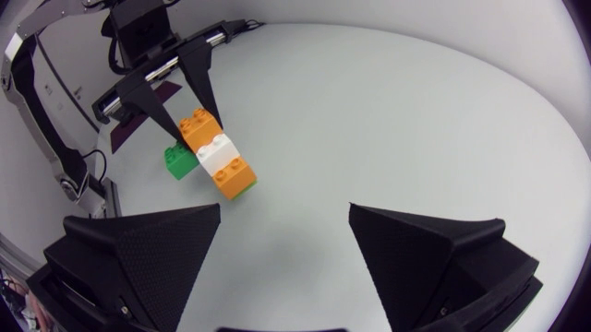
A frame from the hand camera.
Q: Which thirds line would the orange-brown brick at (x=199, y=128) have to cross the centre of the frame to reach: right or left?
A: right
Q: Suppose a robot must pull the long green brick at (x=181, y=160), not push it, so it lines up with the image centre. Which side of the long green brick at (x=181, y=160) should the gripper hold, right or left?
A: right
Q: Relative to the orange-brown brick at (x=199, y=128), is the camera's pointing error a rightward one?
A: yes
